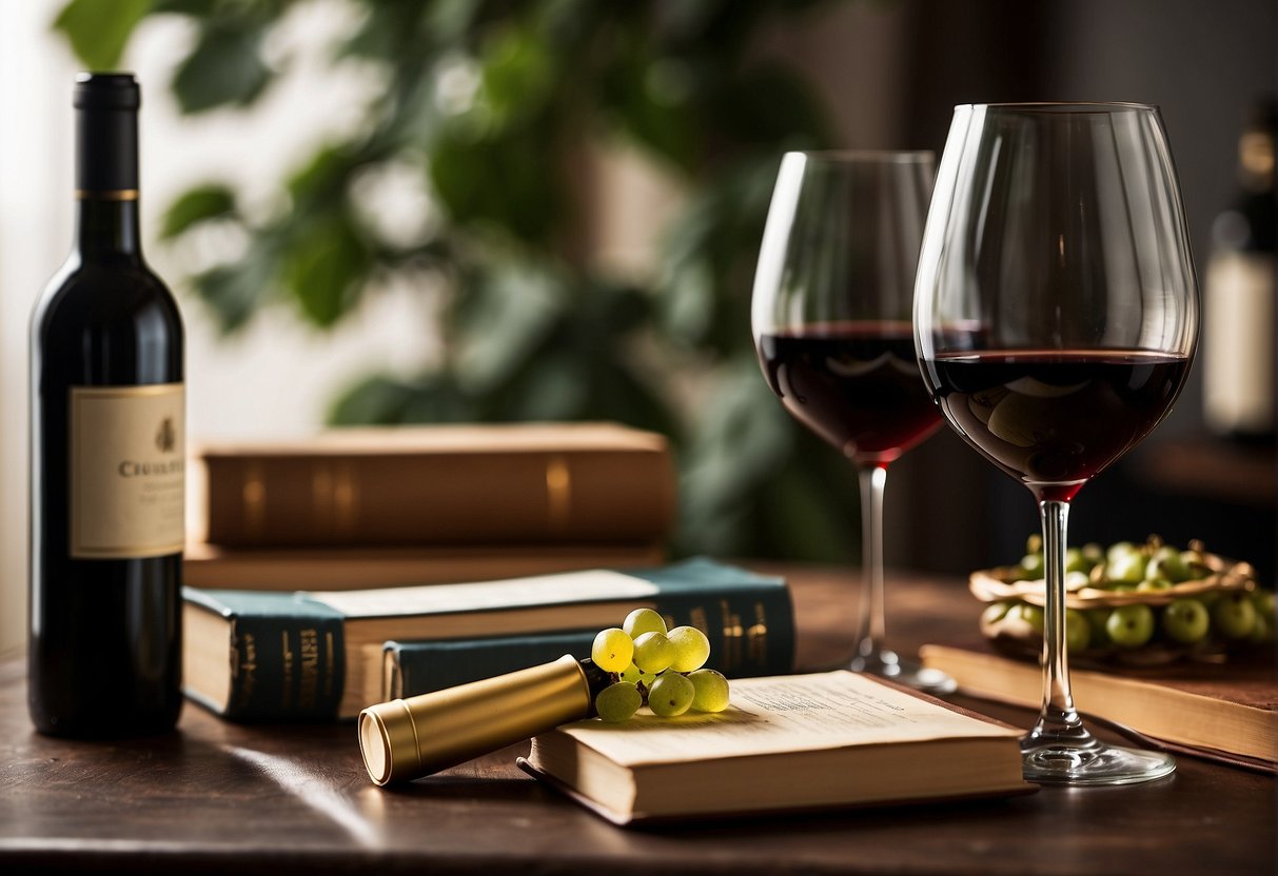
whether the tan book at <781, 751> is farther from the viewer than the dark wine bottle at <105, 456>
no
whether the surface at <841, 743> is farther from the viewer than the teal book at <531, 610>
no
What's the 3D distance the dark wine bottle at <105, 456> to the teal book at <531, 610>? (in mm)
206
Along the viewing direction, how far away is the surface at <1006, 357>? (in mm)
982
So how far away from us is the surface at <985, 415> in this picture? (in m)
1.000
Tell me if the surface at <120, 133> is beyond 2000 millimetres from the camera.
no
